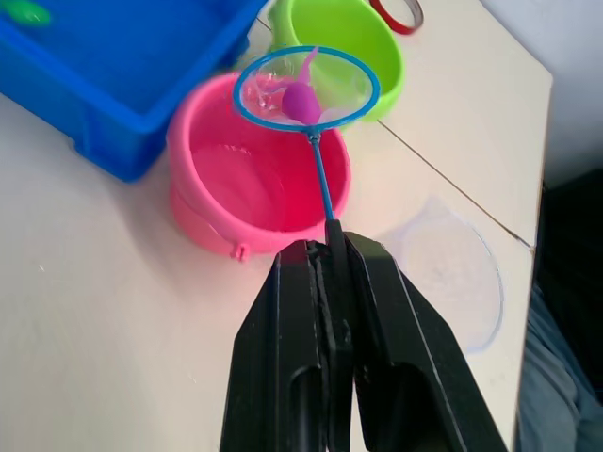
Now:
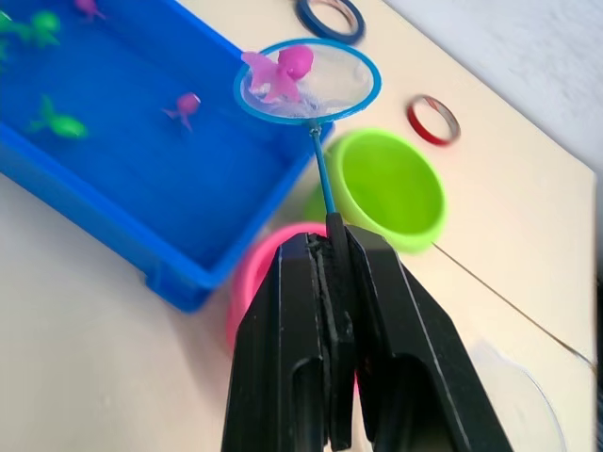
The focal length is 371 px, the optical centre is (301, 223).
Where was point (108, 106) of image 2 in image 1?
out of view
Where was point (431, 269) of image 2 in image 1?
[389, 155]
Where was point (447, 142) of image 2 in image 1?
[408, 30]
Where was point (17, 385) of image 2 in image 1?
out of view
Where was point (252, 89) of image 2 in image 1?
out of view
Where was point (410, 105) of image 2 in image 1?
out of view
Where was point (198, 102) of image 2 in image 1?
out of view
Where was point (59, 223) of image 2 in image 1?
out of view
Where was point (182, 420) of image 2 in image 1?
[129, 289]
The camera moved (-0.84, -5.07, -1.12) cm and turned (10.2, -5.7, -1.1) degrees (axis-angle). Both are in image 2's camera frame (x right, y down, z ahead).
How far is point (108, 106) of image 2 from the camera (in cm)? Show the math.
In image 1: out of view, so can't triangulate
Depth ≈ 31.0 cm
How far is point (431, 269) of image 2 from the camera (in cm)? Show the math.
In image 1: (389, 155)
Lens distortion: small
With the camera's turn undone = (389, 155) rotated by (-10.2, 5.7, 1.1) degrees = (428, 223)
Parallax in y = 223 − 269 = -46 px
Pixels from centre = 223 − 223 = 0 px
Depth = (focal length × move down − pixels from centre × move ahead) ÷ parallax = (371 × (-5.07) − 0 × (-1.12)) ÷ (-46) = (-1880.97 − 0) ÷ (-46) = -1880.97 ÷ (-46) = 40.9 cm
